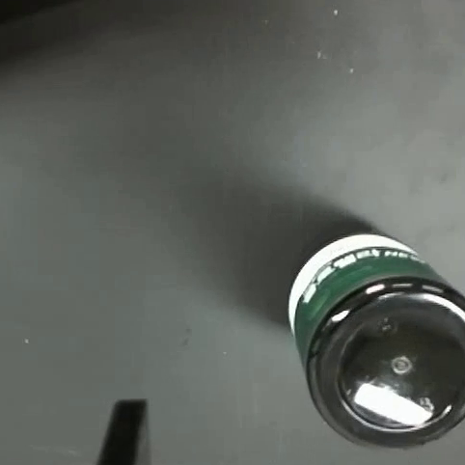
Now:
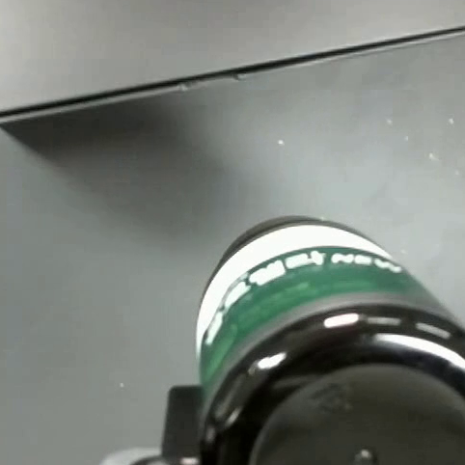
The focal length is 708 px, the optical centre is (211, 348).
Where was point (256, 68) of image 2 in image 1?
out of view
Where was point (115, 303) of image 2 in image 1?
[7, 254]
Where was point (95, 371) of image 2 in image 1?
out of view
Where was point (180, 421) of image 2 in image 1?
on the gripper
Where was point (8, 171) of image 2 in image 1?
out of view
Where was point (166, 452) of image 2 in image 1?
on the gripper
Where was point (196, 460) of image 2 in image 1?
on the gripper
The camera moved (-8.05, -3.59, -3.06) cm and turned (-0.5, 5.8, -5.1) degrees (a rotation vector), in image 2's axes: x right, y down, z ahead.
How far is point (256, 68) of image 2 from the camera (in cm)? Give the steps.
In image 1: out of view, so can't triangulate
Depth by eye ≈ 26.3 cm
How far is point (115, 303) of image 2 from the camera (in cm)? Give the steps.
In image 1: (7, 254)
Lens distortion: small
Without the rotation = (7, 254) rotated by (0.5, -5.8, 5.1) degrees = (-64, 223)
Disparity in x = -64 - 115 = -179 px
Pixels from centre = -64 - 211 = -275 px
Depth = (focal length · move right - pixels from centre · move ahead) / disparity = (708 · (-8.05) - (-275) · (-3.06)) / (-179) = (-5699.4 - 841.5) / (-179) = -6540.9 / (-179) = 36.5 cm
